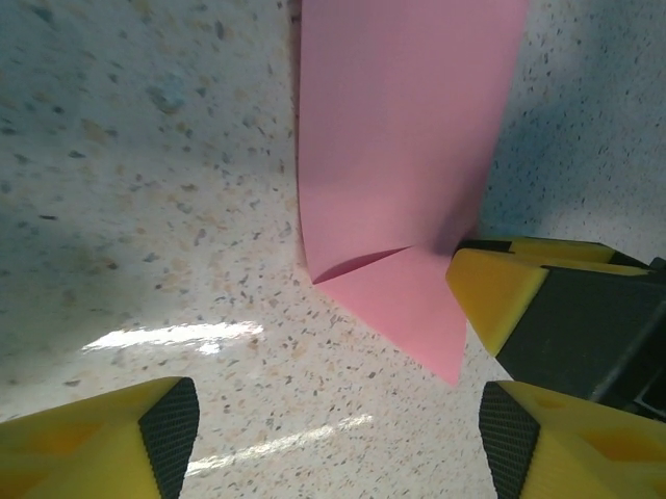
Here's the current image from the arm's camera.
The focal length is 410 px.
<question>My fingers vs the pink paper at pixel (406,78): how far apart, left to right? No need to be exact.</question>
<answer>0.02 m right, roughly.</answer>
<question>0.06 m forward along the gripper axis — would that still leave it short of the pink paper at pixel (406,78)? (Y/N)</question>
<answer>Y</answer>
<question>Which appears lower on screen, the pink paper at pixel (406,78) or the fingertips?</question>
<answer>In the image, the fingertips appear lower than the pink paper at pixel (406,78).</answer>
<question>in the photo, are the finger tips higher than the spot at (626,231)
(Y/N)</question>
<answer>N.</answer>
